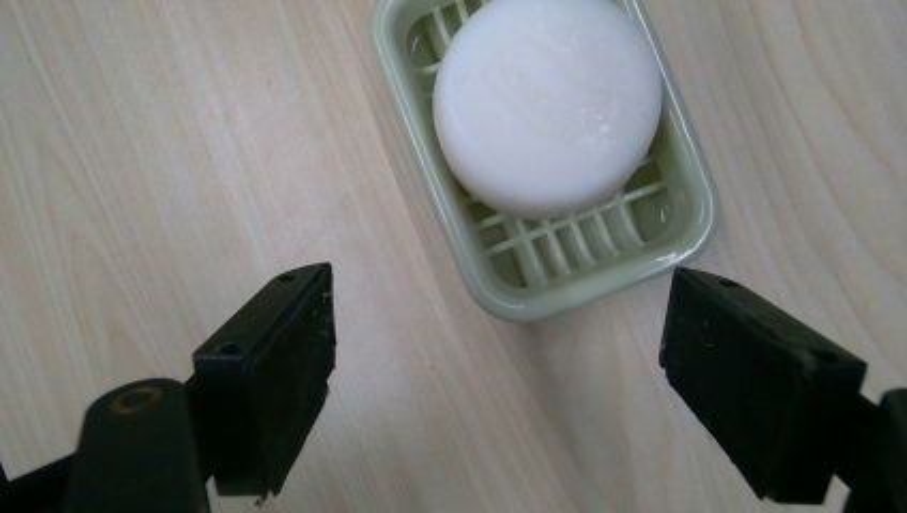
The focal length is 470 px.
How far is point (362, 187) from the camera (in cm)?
18.4
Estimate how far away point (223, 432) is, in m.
0.066
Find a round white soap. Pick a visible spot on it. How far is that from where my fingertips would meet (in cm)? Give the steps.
Where the fingertips would meet: pixel (489, 283), depth ≈ 11.2 cm
Round white soap: pixel (548, 82), depth ≈ 12.4 cm
Ahead = object depth − fingertip depth = 12.4 − 11.2 = 1.2 cm
Right of the fingertips ≈ 1.7 cm
Down from the fingertips ≈ -5.3 cm
Total distance = √(ahead² + right² + down²) = √(1.2² + 1.7² + (-5.3)²) = 5.7 cm
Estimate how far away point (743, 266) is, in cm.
17.4
